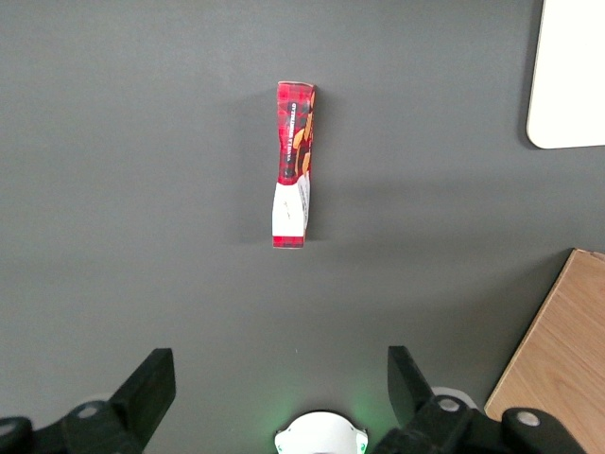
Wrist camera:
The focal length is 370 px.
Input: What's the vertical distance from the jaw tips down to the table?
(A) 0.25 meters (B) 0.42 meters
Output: B
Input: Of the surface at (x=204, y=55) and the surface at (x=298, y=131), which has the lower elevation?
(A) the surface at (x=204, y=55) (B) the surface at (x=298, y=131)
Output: A
